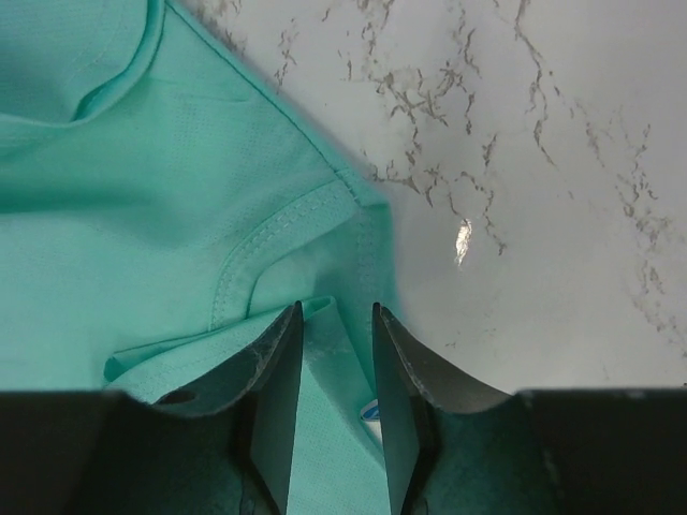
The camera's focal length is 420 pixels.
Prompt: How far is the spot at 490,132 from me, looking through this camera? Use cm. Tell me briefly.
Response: The depth of the spot at 490,132 is 13.6 cm.

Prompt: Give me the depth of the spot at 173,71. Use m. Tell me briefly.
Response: The z-distance from the camera to the spot at 173,71 is 0.142 m.

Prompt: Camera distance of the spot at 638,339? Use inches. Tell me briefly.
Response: From where the picture was taken, the spot at 638,339 is about 5.8 in away.

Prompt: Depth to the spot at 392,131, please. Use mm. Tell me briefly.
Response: Relative to the camera, the spot at 392,131 sits at a depth of 140 mm.

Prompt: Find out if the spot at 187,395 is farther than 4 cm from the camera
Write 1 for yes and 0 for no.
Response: 1

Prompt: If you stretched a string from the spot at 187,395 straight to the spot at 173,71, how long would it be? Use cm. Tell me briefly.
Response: A string stretched from the spot at 187,395 to the spot at 173,71 would measure 11.4 cm.

